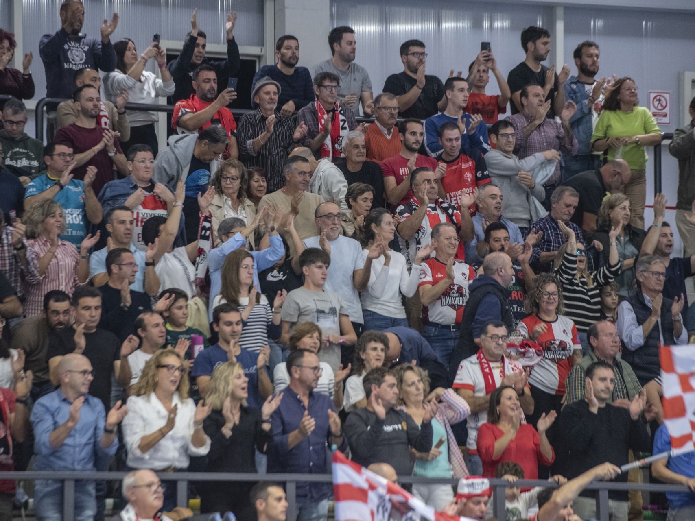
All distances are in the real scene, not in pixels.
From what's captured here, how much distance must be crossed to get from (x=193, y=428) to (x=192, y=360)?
1.74 m

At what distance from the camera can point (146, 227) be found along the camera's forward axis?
18.3 metres

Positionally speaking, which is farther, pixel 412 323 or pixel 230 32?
pixel 230 32

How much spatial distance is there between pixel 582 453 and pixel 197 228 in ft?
16.5

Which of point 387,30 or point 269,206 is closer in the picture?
point 269,206

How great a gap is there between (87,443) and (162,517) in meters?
1.19

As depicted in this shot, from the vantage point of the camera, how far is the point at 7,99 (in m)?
21.3

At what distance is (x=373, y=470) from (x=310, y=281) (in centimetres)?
345

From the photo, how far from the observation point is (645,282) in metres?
19.7

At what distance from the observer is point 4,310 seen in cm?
1646

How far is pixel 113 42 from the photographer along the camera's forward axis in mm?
26753

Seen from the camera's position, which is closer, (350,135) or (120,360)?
(120,360)

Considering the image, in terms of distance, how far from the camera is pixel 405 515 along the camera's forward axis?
497 inches

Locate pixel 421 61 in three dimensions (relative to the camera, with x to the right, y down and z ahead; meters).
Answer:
(0.75, -2.03, 23.57)

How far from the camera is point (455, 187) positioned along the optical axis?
2141 centimetres

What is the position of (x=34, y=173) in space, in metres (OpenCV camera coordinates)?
(-2.73, -0.76, 20.16)

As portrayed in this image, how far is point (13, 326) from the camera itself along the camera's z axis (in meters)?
16.3

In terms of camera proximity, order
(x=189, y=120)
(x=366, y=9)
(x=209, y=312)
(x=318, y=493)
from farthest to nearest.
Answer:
(x=366, y=9)
(x=189, y=120)
(x=209, y=312)
(x=318, y=493)

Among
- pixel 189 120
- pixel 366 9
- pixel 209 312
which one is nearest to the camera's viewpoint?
pixel 209 312

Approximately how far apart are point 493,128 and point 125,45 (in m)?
3.72

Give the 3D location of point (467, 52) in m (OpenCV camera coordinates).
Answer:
(1.57, -2.73, 30.30)

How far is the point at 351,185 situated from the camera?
66.6ft

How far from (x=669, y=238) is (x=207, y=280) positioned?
4854mm
